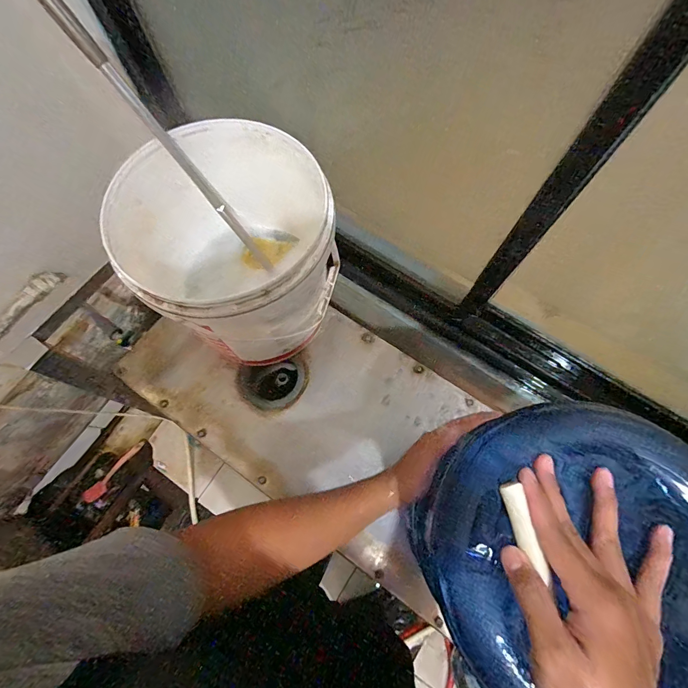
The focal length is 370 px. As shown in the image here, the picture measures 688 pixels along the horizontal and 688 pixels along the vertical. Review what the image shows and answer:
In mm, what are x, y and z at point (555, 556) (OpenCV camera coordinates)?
(147, 148, 261)

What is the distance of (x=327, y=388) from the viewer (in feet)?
2.394

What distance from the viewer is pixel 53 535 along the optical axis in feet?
4.229

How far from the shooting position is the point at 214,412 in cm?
71.0

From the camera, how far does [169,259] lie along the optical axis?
661mm

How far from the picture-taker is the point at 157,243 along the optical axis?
633 mm

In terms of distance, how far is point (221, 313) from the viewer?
47.0 centimetres

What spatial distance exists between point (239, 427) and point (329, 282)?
1.047 feet

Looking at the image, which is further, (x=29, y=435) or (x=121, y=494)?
(x=121, y=494)

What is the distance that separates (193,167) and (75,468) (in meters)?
1.211

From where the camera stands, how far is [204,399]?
0.716m

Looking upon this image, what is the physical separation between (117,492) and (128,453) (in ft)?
0.573

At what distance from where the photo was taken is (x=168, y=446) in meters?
1.334

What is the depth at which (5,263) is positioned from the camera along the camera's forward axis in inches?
31.47

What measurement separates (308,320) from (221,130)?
0.315 meters

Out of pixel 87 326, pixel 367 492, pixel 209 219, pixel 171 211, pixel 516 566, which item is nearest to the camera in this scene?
pixel 516 566

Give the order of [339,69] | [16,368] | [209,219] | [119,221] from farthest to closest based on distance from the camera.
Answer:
[16,368] → [339,69] → [209,219] → [119,221]

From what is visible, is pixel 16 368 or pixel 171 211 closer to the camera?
pixel 171 211

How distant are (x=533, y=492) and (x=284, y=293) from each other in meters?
0.346

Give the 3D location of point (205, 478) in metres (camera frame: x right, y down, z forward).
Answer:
(-0.491, 0.478, 1.324)

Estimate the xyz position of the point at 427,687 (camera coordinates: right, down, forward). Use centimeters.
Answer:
(24.5, 100.8, 109.7)

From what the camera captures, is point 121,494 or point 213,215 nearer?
point 213,215

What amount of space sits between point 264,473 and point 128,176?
518mm
